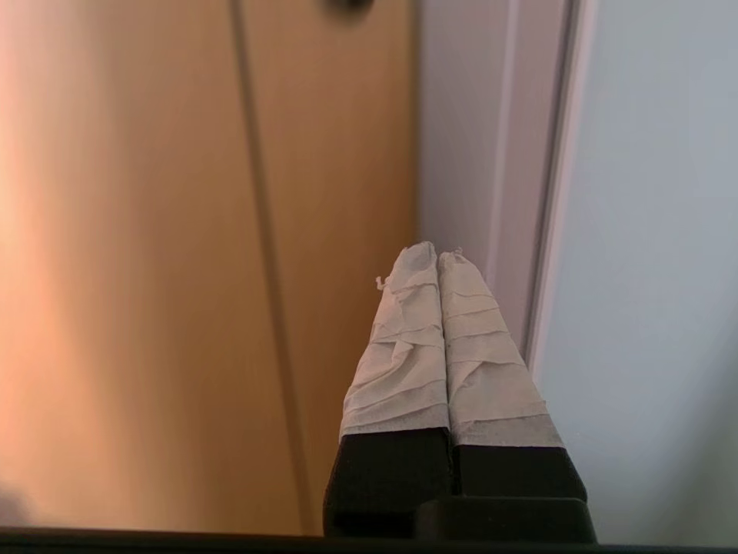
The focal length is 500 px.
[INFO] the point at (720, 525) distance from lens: 69.7 cm
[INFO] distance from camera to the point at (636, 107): 50.3 cm
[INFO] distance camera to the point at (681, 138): 50.2 cm
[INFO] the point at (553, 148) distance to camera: 53.5 cm
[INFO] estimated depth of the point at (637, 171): 53.0 cm
